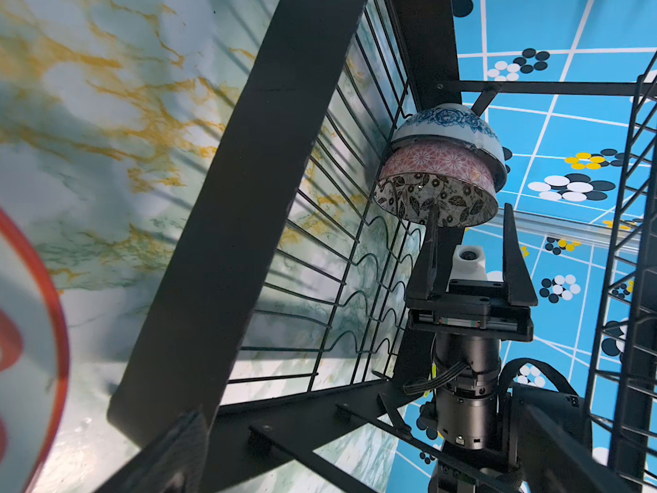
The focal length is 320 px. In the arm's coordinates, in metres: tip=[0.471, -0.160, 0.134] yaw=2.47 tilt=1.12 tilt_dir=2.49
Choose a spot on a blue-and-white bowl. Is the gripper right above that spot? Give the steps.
Blue-and-white bowl: at (448, 122)
Going straight down, the gripper lands at: (209, 358)
Offset right in the picture ≈ 0.242 m
Offset up in the picture ≈ 0.054 m
Picture right, in the arm's axes = (cos(yaw), sin(yaw)) = (cos(2.47), sin(2.47)) = (-0.783, 0.622)
Picture up, in the arm's axes = (-sin(yaw), cos(yaw)) = (-0.622, -0.783)
Move = offset right × picture right + offset up × picture up = 0.242 × (-0.783, 0.622) + 0.054 × (-0.622, -0.783) = (-0.223, 0.108) m
New position = tip + move = (0.471, -0.160) + (-0.223, 0.108) = (0.248, -0.052) m
Distance to move = √((-0.223)² + 0.108²) = 0.248 m
Lined up (within 0.02 m)? 0.248 ≥ 0.02, so no
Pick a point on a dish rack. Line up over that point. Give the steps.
Dish rack: at (254, 172)
Going straight down, the gripper lands at: (209, 358)
Offset right in the picture ≈ 0.044 m
Offset up in the picture ≈ 0.054 m
Picture right, in the arm's axes = (cos(yaw), sin(yaw)) = (cos(2.47), sin(2.47)) = (-0.783, 0.622)
Picture up, in the arm's axes = (-sin(yaw), cos(yaw)) = (-0.622, -0.783)
Move = offset right × picture right + offset up × picture up = 0.044 × (-0.783, 0.622) + 0.054 × (-0.622, -0.783) = (-0.068, -0.015) m
New position = tip + move = (0.471, -0.160) + (-0.068, -0.015) = (0.403, -0.175) m
Distance to move = √((-0.068)² + (-0.015)²) = 0.070 m
Lined up already (within 0.02 m)? 0.070 ≥ 0.02, so no
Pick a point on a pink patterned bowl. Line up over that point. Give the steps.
Pink patterned bowl: at (433, 172)
Going straight down, the gripper lands at: (209, 358)
Offset right in the picture ≈ 0.209 m
Offset up in the picture ≈ 0.020 m
Picture right, in the arm's axes = (cos(yaw), sin(yaw)) = (cos(2.47), sin(2.47)) = (-0.783, 0.622)
Picture up, in the arm's axes = (-sin(yaw), cos(yaw)) = (-0.622, -0.783)
Move = offset right × picture right + offset up × picture up = 0.209 × (-0.783, 0.622) + 0.020 × (-0.622, -0.783) = (-0.176, 0.114) m
New position = tip + move = (0.471, -0.160) + (-0.176, 0.114) = (0.295, -0.046) m
Distance to move = √((-0.176)² + 0.114²) = 0.210 m
Lined up already (within 0.02 m)? 0.210 ≥ 0.02, so no
